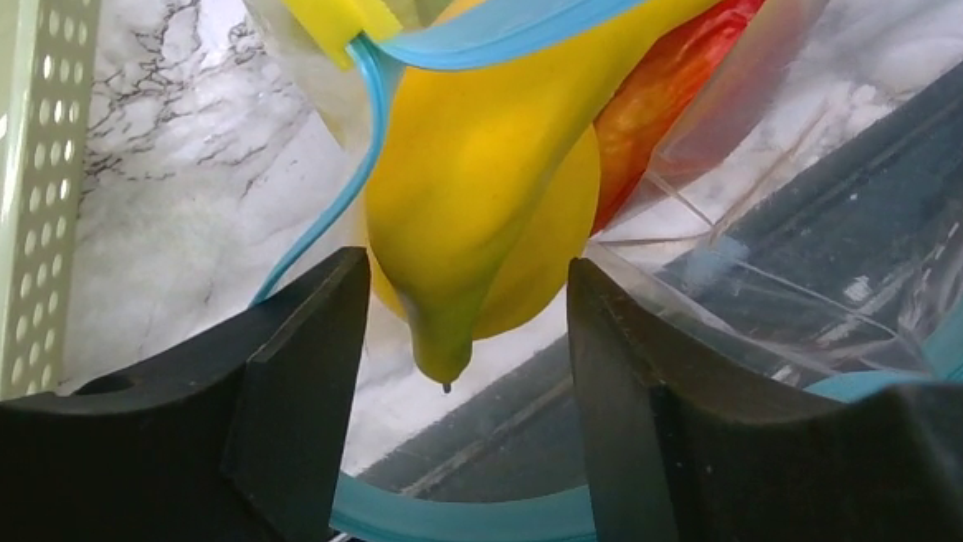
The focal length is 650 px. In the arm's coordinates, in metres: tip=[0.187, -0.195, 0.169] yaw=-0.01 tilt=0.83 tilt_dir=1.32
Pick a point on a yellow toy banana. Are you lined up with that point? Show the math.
Yellow toy banana: at (483, 169)
Spot straight below the gripper: (462, 274)
Error right in the image ≈ 0.001 m
Error up in the image ≈ 0.025 m
Image right, in the arm's axes = (cos(yaw), sin(yaw)) = (cos(-0.01), sin(-0.01)) = (1.000, -0.010)
Image up, in the arm's axes = (-sin(yaw), cos(yaw)) = (0.010, 1.000)
Move = error right · image right + error up · image up = 0.001 · (1.000, -0.010) + 0.025 · (0.010, 1.000) = (0.001, 0.025) m
Goal = tip + move = (0.187, -0.195) + (0.001, 0.025) = (0.188, -0.170) m
Distance to move = √(0.001² + 0.025²) = 0.025 m
Lined up (within 0.02 m)? 0.025 ≥ 0.02, so no
